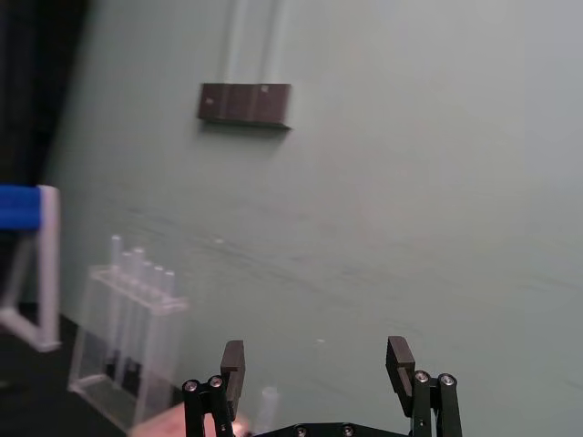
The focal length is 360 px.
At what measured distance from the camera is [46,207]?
61.2cm

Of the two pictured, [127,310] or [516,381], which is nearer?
[127,310]

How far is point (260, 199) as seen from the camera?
831 millimetres

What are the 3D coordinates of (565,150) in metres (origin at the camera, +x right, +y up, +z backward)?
(0.415, 0.113, -0.545)

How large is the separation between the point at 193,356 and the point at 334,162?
609mm

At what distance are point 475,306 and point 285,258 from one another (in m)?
0.382

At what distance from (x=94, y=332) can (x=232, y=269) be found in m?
0.371

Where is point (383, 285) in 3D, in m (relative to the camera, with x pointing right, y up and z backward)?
(0.168, -0.117, -0.685)

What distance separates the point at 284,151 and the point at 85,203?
78.8cm

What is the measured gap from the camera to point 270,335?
809 millimetres

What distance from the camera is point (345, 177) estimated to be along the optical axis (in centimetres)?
72.7

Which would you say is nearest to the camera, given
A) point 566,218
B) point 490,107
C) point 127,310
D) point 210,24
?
point 127,310

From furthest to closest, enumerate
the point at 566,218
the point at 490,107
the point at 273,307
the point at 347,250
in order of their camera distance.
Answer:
the point at 273,307
the point at 347,250
the point at 490,107
the point at 566,218

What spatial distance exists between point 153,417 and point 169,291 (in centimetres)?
16.2

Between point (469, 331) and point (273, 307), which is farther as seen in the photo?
point (273, 307)

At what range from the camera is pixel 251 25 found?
0.854 metres

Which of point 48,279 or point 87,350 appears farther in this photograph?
point 48,279

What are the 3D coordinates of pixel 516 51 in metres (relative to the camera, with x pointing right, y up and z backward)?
(0.363, 0.284, -0.582)

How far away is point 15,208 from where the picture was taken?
573mm

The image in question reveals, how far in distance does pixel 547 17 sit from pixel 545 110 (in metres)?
0.148

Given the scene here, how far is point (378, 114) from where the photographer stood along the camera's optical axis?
69.6 centimetres

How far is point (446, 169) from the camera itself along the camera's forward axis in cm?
63.1

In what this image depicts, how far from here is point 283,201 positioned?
31.46 inches
